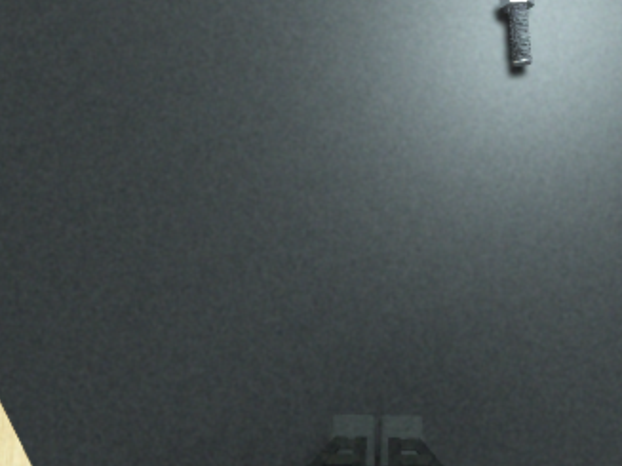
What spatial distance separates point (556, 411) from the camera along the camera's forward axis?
17.7cm

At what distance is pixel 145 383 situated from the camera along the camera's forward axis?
199 mm

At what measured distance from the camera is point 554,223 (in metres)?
0.18

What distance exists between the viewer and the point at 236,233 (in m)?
0.20

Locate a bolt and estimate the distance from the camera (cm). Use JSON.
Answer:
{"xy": [518, 23], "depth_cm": 17.3}

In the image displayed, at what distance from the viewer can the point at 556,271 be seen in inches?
6.97
